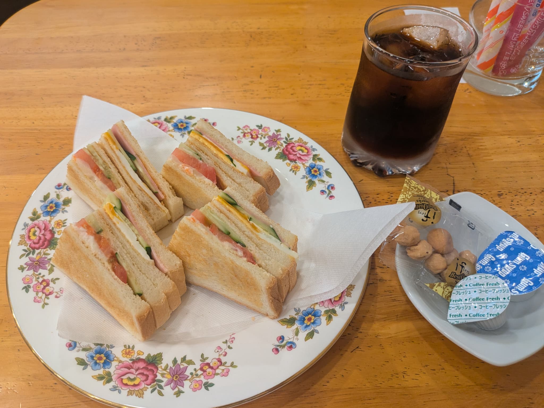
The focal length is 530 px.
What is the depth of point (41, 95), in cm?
42.0
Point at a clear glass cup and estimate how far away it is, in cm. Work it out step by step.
Location: (403, 93)
Edges: (374, 171), (434, 8)
Size in the image = sqrt((434 - 374)**2 + (171 - 8)**2) = 174 px
True size ~ 10.7 cm
Distance from the camera = focal length * true size / size in the image = 530 * 10.7 / 174 = 32.6 cm
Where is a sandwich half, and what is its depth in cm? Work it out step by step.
Location: (236, 254)
Edges: (183, 217), (288, 291)
Size in the image = sqrt((288 - 183)**2 + (291 - 217)**2) = 128 px
True size ~ 7.4 cm
Distance from the camera = focal length * true size / size in the image = 530 * 7.4 / 128 = 30.6 cm
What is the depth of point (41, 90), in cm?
42.4
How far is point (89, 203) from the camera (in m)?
0.344
